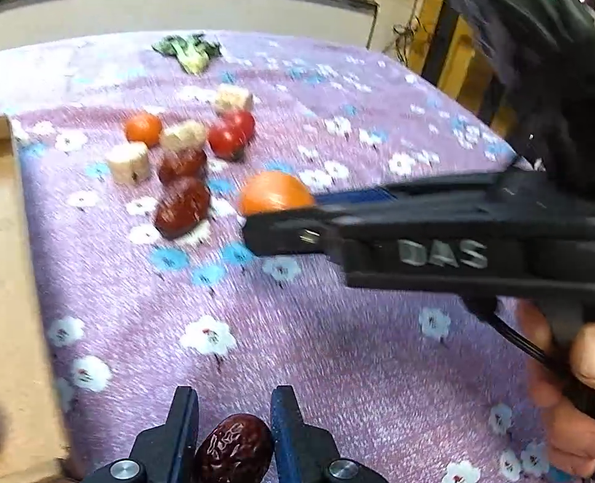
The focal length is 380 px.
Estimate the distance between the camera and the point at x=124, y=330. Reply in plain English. Close to 16.6 centimetres.
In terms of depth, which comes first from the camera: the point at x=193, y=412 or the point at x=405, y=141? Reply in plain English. Closer: the point at x=193, y=412
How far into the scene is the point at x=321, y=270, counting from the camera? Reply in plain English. I'd say 22.9 centimetres.
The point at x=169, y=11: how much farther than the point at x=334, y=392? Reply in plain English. 95.8 centimetres more distance.
